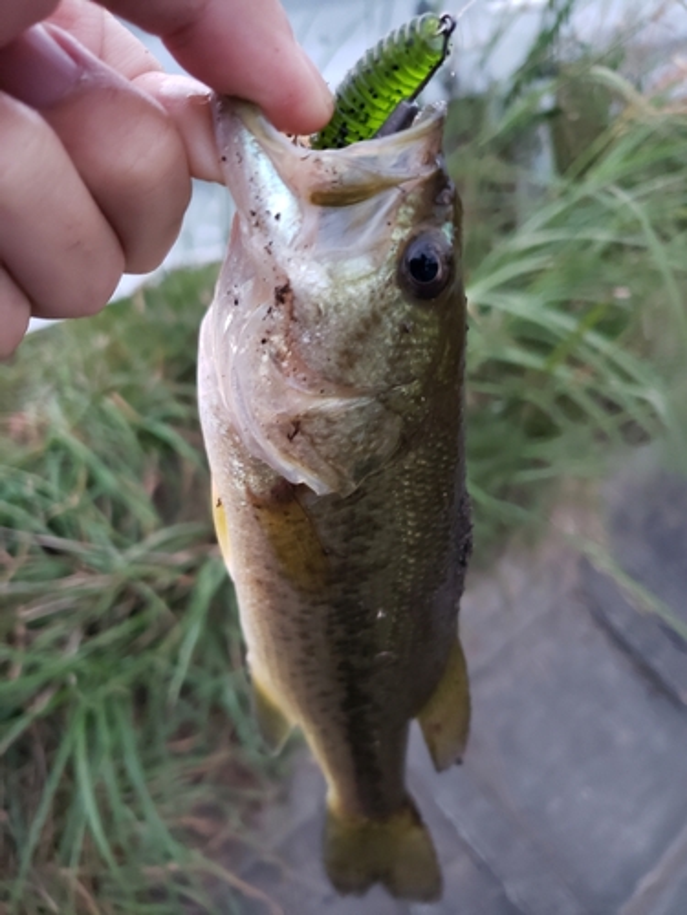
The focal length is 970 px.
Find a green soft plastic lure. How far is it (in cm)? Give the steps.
Pixel: (387, 81)
Opposite edges: (319, 149), (449, 15)
Size in the image = √((449 - 319)² + (149 - 15)²) = 187 px
Physical size ≈ 3.6 cm
Depth = focal length · physical size / size in the image = 970 · 3.6 / 187 = 18.7 cm
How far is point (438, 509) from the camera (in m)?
0.237
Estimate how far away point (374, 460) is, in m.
0.221
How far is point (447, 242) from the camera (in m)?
0.204
